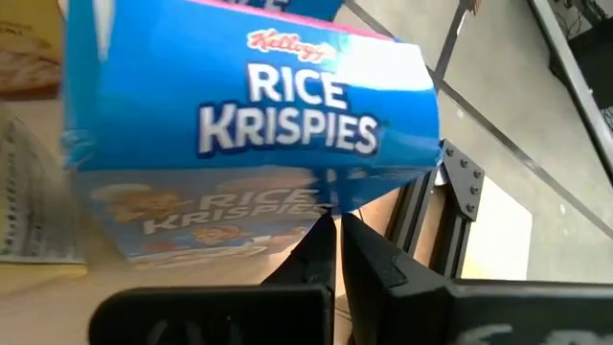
Tell me the distance between the surface at (x=293, y=262) and the surface at (x=592, y=267).
Answer: 2.55 m.
Need depth of the surface at (x=565, y=210) from the camera.
Answer: 1.92 m.
From where this photo was taken, how far away is the surface at (x=408, y=161)?
Answer: 0.07 m.
For this image, determine the depth of the surface at (x=481, y=27).
Answer: 2.04 m.
